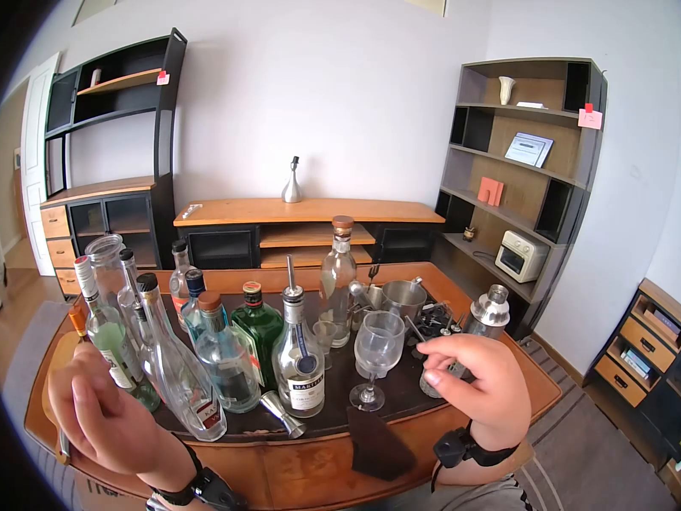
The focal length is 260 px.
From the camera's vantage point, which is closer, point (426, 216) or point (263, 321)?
point (263, 321)

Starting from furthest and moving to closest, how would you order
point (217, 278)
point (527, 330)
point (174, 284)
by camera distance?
1. point (527, 330)
2. point (217, 278)
3. point (174, 284)

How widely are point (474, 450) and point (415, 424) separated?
20.3 centimetres

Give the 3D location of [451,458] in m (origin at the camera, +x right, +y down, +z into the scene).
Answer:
(0.114, 0.232, 0.209)

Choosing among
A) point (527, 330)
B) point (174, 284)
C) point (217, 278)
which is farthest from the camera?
point (527, 330)

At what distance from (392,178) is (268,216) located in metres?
0.900

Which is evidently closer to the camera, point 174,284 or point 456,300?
point 174,284

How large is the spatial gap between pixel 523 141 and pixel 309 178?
1.596 meters

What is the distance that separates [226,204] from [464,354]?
1598 mm

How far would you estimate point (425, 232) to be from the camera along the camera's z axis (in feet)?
6.161

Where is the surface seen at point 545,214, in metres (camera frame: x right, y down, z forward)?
(1.188, -0.235, 1.169)

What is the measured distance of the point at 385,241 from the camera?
5.861 feet

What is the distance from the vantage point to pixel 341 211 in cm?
168.5

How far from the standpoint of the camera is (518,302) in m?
1.413

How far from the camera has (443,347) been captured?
0.198m

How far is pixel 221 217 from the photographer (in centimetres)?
138.3

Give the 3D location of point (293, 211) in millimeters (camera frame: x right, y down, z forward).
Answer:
(-306, -284, 1661)

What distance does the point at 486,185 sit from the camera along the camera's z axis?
1777 mm

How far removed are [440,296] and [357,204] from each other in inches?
43.94

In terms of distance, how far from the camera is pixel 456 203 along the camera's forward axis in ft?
6.595

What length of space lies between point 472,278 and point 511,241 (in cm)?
52.0

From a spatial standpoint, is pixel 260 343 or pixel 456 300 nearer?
pixel 260 343

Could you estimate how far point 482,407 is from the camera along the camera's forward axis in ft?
0.551
